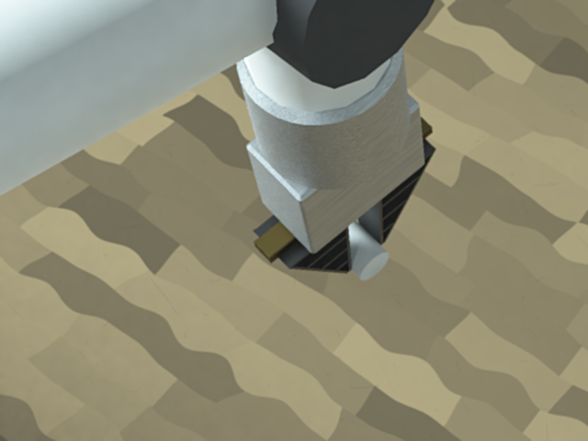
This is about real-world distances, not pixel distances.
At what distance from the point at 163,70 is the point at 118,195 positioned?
1.645 metres

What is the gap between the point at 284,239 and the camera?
70.9cm

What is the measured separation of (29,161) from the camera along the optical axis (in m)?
0.483

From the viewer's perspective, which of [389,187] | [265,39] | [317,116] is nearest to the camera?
[265,39]

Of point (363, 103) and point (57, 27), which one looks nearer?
point (57, 27)

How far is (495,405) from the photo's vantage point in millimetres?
1943

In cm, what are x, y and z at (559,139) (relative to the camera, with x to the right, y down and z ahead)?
(34.0, -10.4, 216.5)

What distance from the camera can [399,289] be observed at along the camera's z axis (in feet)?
6.694

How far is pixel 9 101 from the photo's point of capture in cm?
47.2

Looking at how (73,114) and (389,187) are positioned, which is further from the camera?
(389,187)

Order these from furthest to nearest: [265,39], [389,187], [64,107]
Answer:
[389,187]
[265,39]
[64,107]

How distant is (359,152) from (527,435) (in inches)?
52.63

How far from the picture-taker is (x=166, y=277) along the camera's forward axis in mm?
2064

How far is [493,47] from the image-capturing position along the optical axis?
2259 mm

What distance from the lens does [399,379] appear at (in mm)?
1968

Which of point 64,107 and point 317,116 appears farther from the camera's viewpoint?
point 317,116

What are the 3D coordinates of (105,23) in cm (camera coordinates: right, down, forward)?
(-5.5, -5.7, 48.9)

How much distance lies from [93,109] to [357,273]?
0.967 feet

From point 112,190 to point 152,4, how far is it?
1.657 m

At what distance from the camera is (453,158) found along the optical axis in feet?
7.064

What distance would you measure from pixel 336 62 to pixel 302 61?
1.9cm

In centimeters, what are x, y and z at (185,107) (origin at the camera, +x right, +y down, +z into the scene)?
(-14.3, -14.9, 221.9)

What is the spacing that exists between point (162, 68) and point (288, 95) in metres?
0.106
